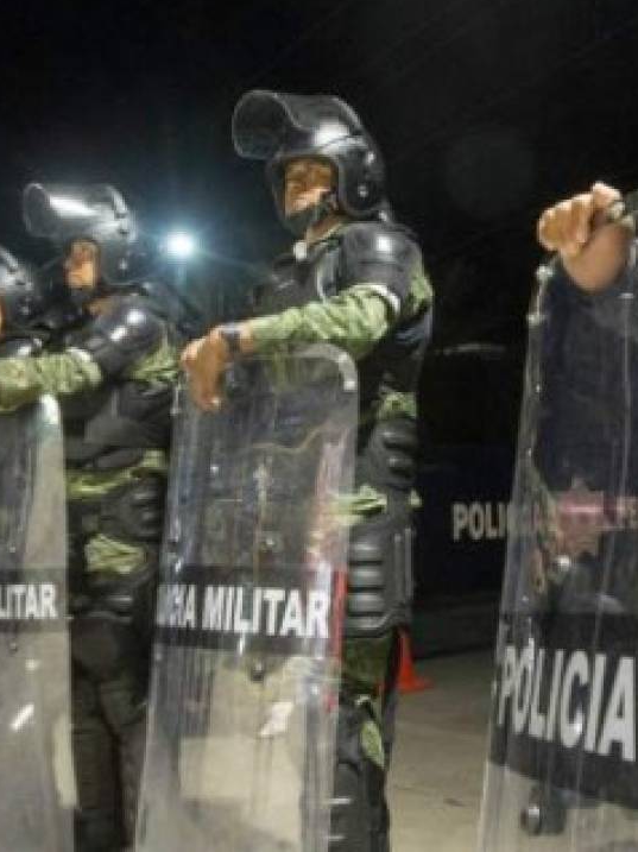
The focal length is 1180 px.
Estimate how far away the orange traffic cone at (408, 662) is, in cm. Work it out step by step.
Opposite edges: (402, 634), (423, 690)
Actual size ≈ 35.9 cm
Apparent size = √((423 - 402)² + (690 - 634)²) = 60 px
Depth = focal length × actual size / apparent size = 1180 × 35.9 / 60 = 706.0 cm
